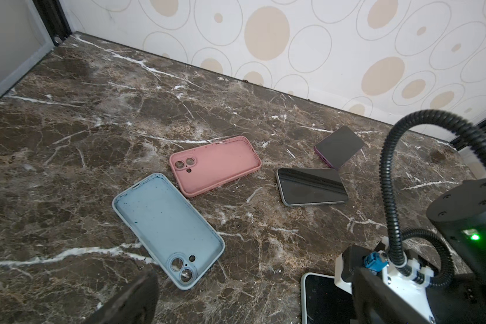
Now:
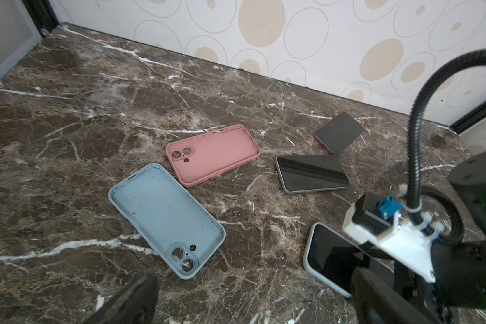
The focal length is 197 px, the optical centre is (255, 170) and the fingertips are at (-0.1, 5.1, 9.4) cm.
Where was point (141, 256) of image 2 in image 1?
[141, 265]
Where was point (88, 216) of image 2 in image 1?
[91, 224]
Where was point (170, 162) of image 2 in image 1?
[173, 172]
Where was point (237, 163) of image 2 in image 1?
[238, 175]
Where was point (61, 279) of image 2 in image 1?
[63, 286]
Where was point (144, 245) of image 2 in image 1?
[145, 254]
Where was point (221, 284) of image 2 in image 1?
[218, 295]
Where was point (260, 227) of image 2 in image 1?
[259, 239]
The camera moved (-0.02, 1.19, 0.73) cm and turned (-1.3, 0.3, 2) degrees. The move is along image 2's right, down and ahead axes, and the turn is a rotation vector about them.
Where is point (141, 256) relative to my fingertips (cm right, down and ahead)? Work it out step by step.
In image 1: (141, 265)
Lens distortion: small
Without the rotation = (141, 265) rotated by (1.3, -0.3, -2) degrees = (144, 264)
Disparity in y = 264 - 256 = 8 px, too small to triangulate
Depth: about 23.3 cm
Right of the camera: about -13.5 cm
Down from the camera: about 9.5 cm
From the fingertips = (right, down, depth) - fingertips = (-13.5, 9.5, 23.3) - (-0.1, 5.1, 9.4) = (-13.4, 4.4, 13.9) cm
Between the fingers? no
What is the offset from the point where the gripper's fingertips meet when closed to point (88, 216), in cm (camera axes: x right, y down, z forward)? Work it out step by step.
In image 1: (91, 224)
Lens distortion: small
Without the rotation = (91, 224) rotated by (1.3, -0.3, -2) degrees = (92, 225)
Disparity in y = 225 - 216 = 9 px, too small to triangulate
Depth: about 23.7 cm
Right of the camera: about -20.2 cm
Down from the camera: about 5.3 cm
From the fingertips = (right, down, depth) - fingertips = (-20.2, 5.3, 23.7) - (-0.1, 5.1, 9.4) = (-20.1, 0.2, 14.3) cm
Between the fingers? no
